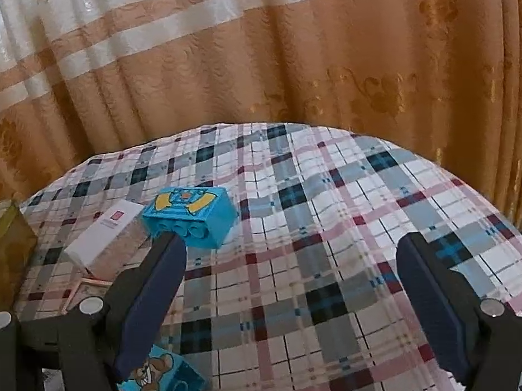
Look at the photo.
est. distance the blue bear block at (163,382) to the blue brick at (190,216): 5in
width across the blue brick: 2in
